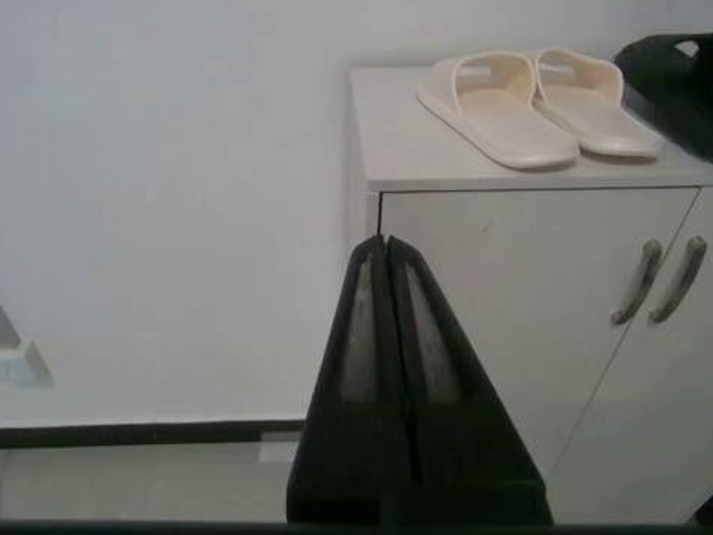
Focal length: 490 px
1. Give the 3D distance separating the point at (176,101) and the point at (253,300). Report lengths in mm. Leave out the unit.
273
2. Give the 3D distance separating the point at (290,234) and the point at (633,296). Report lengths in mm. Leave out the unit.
375
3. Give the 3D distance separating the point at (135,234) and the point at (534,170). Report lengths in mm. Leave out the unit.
466
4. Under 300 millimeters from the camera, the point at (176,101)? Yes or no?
no
